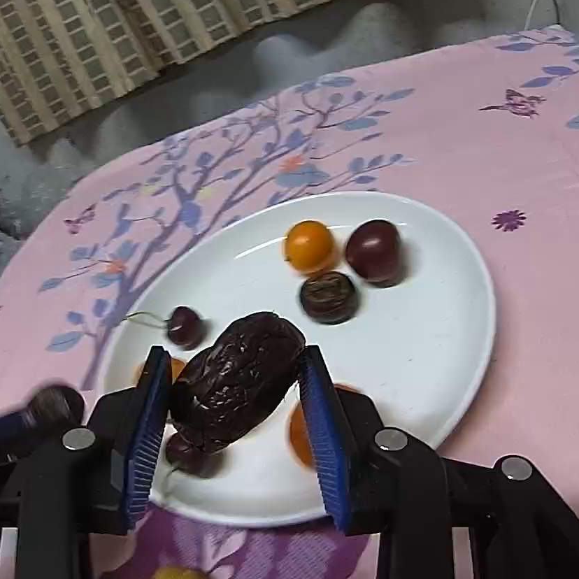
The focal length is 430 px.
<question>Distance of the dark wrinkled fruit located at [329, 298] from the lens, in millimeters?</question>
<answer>262 mm.</answer>
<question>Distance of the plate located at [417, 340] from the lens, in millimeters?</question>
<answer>227 mm.</answer>
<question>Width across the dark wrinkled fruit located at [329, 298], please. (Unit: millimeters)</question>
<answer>36 mm.</answer>
